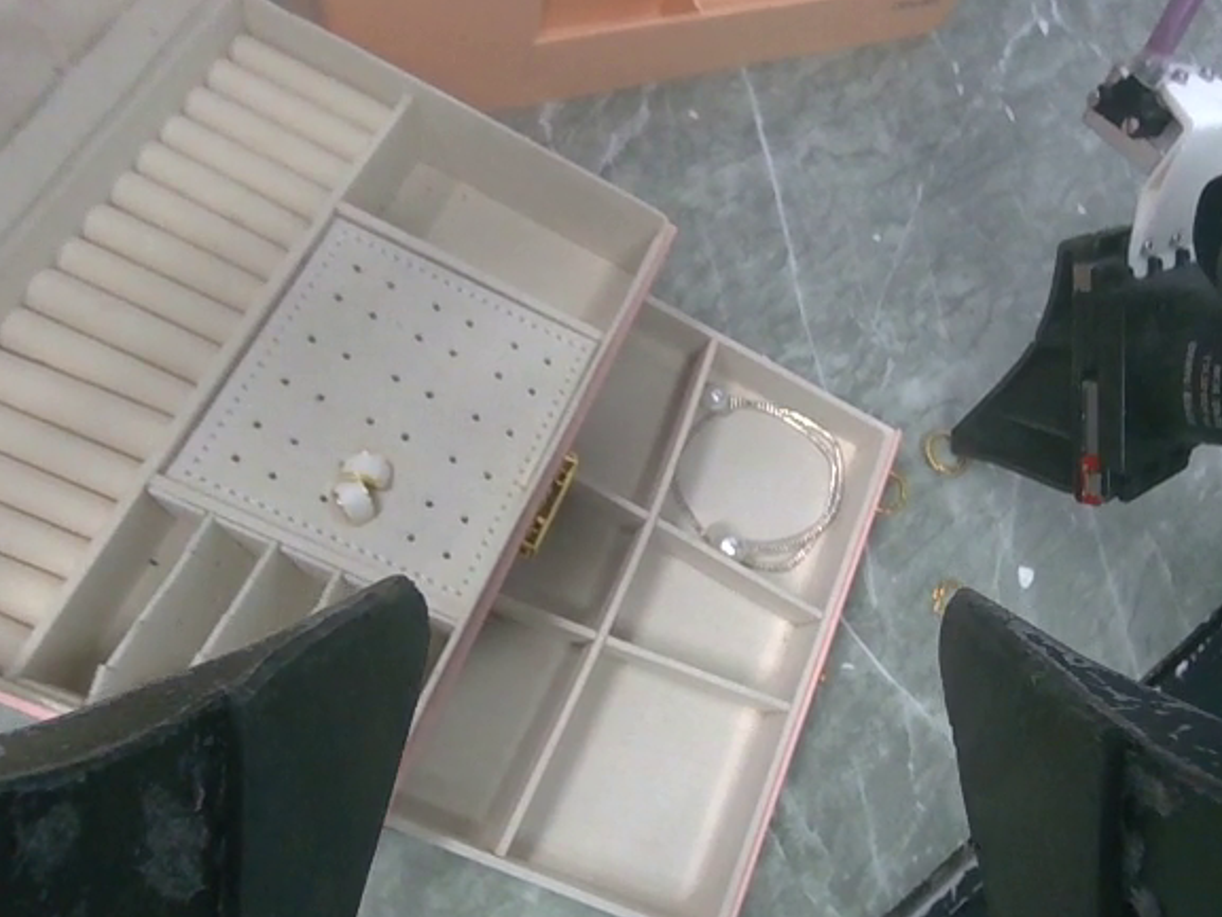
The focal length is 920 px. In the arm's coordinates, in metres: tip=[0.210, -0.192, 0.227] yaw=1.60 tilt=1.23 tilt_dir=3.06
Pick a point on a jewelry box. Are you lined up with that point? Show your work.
Jewelry box: pixel (261, 358)
Spot straight below the gripper: (529, 707)
Gap right in the image ≈ -0.097 m
Gap up in the image ≈ 0.096 m
Image right, in the arm's axes = (cos(yaw), sin(yaw)) = (cos(1.60), sin(1.60)) = (-0.029, 1.000)
Image up, in the arm's axes = (-sin(yaw), cos(yaw)) = (-1.000, -0.029)
Move = gap right × image right + gap up × image up = -0.097 × (-0.029, 1.000) + 0.096 × (-1.000, -0.029) = (-0.093, -0.100) m
Target = tip + move = (0.210, -0.192) + (-0.093, -0.100) = (0.117, -0.292) m
Length of the move = √((-0.093)² + (-0.100)²) = 0.137 m
Lined up (within 0.02 m)? 0.137 ≥ 0.02, so no
